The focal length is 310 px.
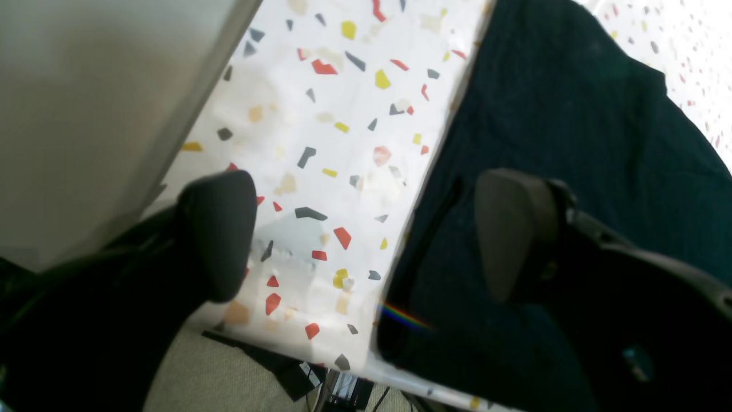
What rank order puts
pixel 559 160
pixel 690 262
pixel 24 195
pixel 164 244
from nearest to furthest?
pixel 164 244 → pixel 24 195 → pixel 559 160 → pixel 690 262

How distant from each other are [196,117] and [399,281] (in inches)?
6.09

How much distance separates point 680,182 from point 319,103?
37.2cm

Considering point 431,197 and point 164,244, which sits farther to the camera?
point 431,197

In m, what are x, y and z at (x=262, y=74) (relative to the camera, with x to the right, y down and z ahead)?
(-0.061, -0.076, 0.174)

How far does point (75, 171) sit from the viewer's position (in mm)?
150

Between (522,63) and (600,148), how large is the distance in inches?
4.22

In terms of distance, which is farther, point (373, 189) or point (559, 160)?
point (559, 160)

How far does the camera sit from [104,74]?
0.505ft

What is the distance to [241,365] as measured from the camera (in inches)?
33.94

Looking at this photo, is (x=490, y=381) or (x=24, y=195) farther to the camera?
(x=490, y=381)

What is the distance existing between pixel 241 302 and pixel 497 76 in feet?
0.773

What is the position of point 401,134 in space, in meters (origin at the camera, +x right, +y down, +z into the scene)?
(0.020, -0.051, 0.212)

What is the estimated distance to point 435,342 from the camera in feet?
0.676

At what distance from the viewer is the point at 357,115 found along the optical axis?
201 mm

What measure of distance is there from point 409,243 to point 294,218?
7.8cm

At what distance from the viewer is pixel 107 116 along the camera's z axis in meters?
0.154

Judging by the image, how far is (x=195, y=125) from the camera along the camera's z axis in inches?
6.24

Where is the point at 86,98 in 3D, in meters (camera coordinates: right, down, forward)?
(-0.141, -0.055, 0.151)

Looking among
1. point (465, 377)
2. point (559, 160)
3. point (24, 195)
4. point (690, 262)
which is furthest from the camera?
point (690, 262)

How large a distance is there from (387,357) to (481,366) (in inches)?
2.88

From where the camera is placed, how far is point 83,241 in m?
0.150

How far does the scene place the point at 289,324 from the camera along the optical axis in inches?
6.87
